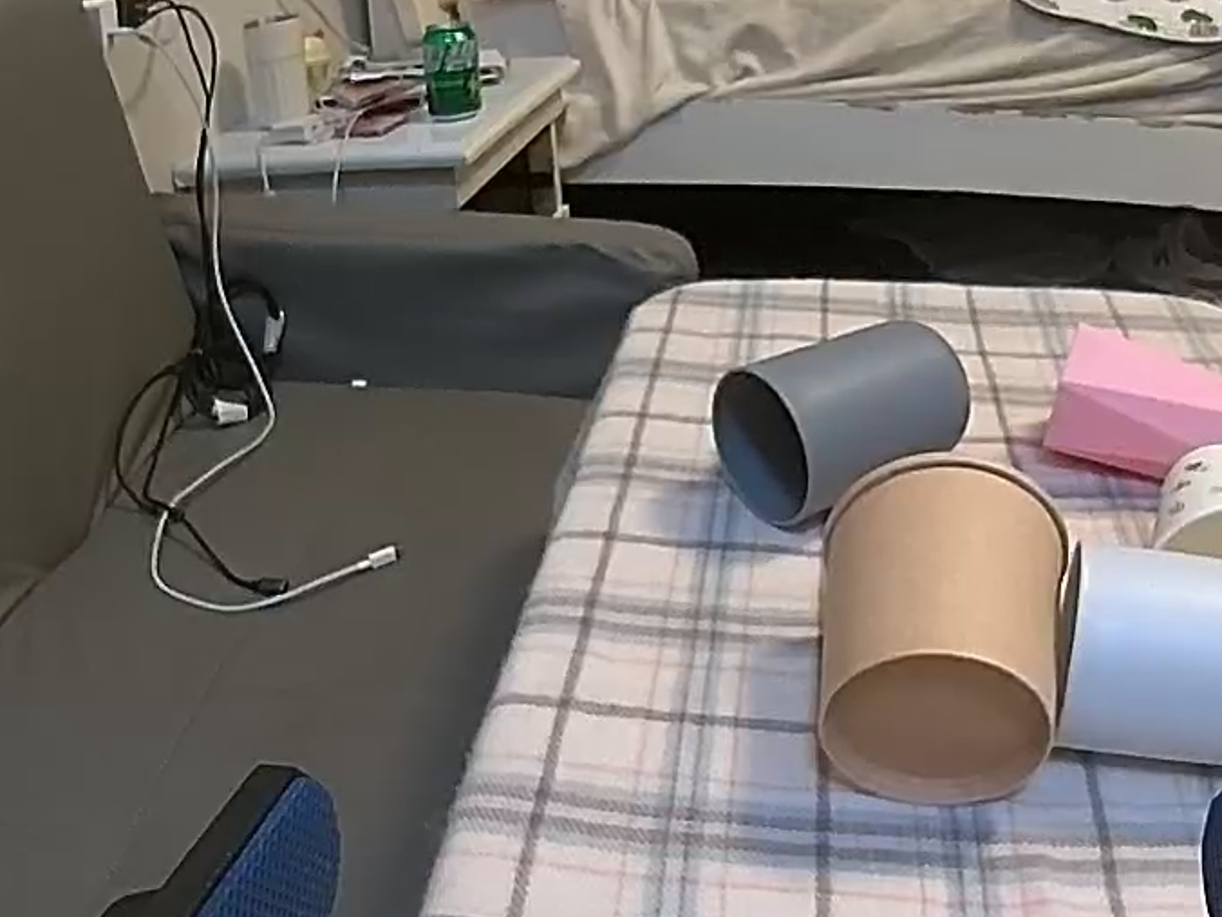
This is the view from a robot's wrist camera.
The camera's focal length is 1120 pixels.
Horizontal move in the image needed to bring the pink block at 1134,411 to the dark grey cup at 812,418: left.
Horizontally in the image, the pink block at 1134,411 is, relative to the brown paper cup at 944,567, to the right.
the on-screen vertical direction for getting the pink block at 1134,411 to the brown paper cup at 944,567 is down
